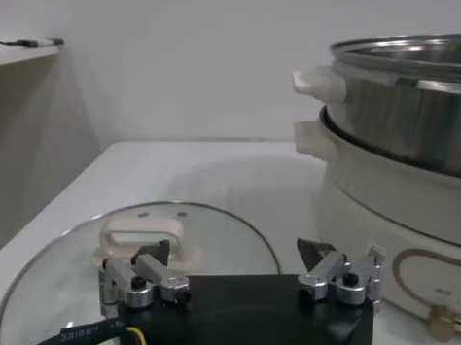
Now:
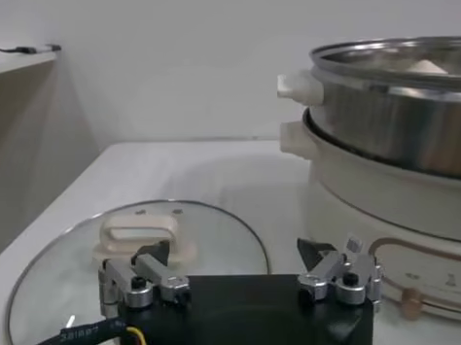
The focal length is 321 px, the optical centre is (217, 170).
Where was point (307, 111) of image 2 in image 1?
[324, 109]
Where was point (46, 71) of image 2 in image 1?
[47, 65]
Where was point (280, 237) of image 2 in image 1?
[291, 243]
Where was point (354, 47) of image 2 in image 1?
[377, 43]
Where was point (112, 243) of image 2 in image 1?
[113, 247]
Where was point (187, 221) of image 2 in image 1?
[192, 224]
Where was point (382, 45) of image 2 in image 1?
[406, 42]
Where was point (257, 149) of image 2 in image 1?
[264, 150]
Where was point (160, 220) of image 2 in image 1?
[164, 223]
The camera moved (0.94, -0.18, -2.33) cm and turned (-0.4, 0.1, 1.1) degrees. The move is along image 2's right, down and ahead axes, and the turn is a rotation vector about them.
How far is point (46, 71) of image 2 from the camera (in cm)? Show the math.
Same point in image 1: (47, 65)
Lens distortion: small
With the camera's turn undone = (47, 65) rotated by (0.4, -0.1, -1.1) degrees = (44, 66)
Disparity in y = 66 − 71 = -5 px, too small to triangulate
Depth by eye ≈ 69.4 cm
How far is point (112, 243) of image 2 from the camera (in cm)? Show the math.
Same point in image 1: (113, 247)
Lens distortion: small
With the camera's turn undone = (113, 247) rotated by (0.4, -0.1, -1.1) degrees = (114, 247)
Disparity in y = 247 − 243 = 4 px, too small to triangulate
Depth by eye ≈ 35.7 cm
